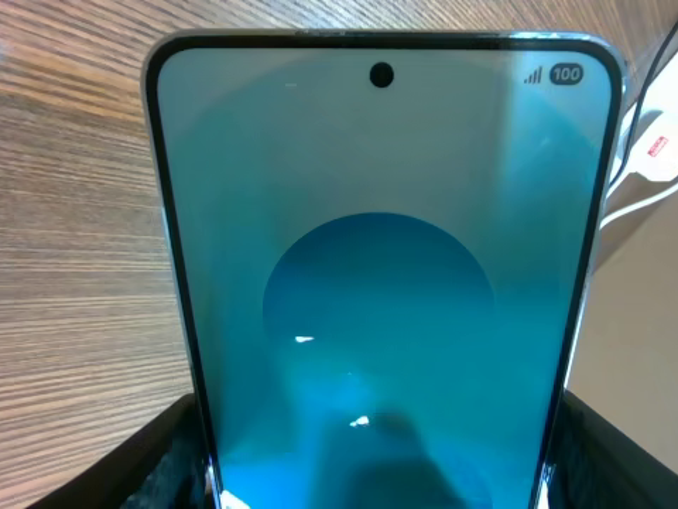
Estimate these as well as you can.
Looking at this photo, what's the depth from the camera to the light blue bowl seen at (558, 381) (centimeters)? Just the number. not in the image
